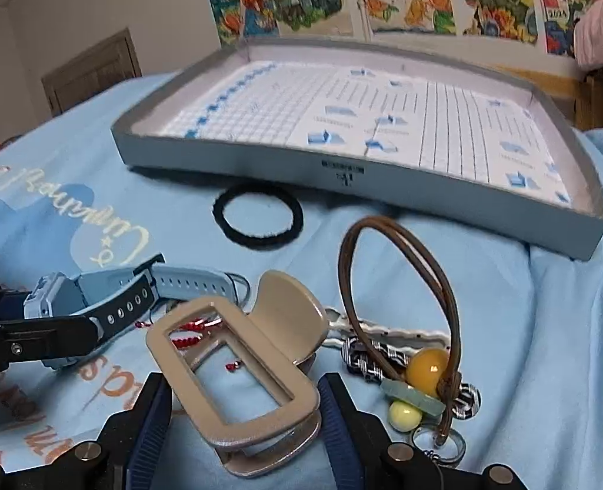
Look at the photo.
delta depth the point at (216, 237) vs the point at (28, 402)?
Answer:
3.7 inches
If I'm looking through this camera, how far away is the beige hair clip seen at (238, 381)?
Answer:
4.6 inches
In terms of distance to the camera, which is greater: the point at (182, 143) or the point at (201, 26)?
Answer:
the point at (201, 26)
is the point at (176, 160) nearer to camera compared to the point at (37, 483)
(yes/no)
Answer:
no
